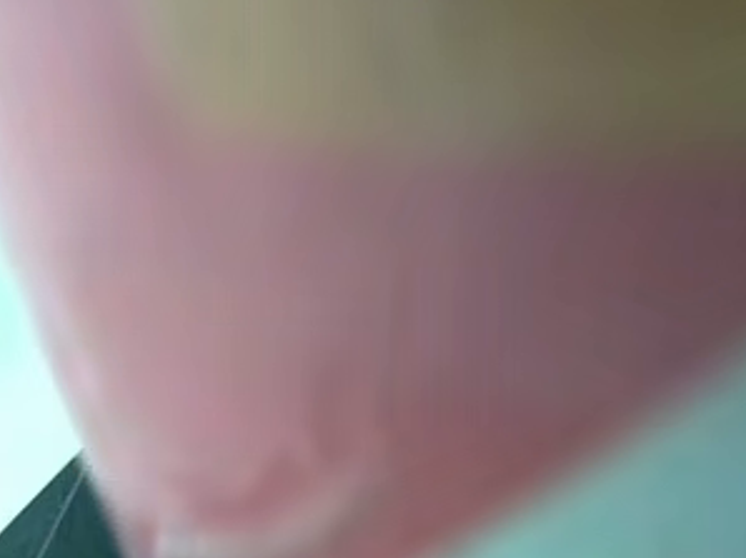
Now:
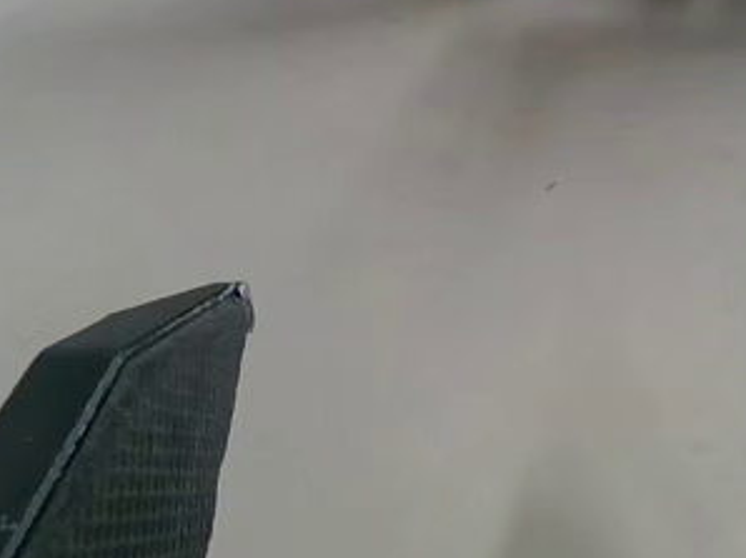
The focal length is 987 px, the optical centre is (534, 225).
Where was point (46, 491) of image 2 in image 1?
on the gripper
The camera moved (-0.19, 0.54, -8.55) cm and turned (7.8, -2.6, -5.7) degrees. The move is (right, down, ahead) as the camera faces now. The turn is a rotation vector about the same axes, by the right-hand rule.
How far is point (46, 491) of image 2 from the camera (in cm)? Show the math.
In image 1: it moves with the camera, so can't triangulate
Estimated depth ≈ 6.4 cm
